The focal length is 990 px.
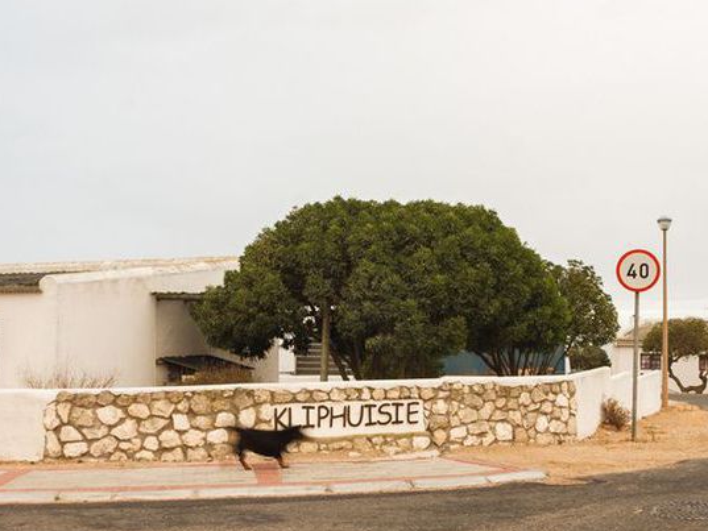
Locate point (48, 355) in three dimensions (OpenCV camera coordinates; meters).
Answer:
(-6.83, 2.00, 21.99)

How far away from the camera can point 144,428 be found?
45.1 feet

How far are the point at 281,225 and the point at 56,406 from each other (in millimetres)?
12185

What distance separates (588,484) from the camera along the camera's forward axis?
38.5ft

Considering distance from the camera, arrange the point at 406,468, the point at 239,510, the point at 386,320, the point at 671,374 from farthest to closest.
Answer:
the point at 671,374, the point at 386,320, the point at 406,468, the point at 239,510

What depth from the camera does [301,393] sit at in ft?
46.4

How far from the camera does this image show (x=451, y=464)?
13193 millimetres

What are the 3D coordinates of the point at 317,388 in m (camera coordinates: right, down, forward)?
(-0.53, 1.76, 14.19)

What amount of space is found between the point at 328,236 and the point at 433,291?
3005mm

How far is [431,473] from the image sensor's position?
1238cm

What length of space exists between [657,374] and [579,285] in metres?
6.08

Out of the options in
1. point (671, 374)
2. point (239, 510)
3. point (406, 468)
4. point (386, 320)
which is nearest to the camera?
point (239, 510)

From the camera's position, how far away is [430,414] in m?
14.7

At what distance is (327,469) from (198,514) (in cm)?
319

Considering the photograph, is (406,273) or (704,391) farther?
(704,391)

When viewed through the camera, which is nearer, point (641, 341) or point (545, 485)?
point (545, 485)

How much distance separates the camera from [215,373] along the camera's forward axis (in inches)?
970

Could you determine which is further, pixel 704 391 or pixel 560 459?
pixel 704 391

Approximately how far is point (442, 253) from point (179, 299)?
7.66 m

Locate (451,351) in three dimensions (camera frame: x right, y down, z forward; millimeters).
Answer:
(2319, 2038, 23524)

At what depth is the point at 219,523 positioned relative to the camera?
31.0 feet

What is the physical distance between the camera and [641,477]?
12.3 m

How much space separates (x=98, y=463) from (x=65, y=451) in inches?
19.0
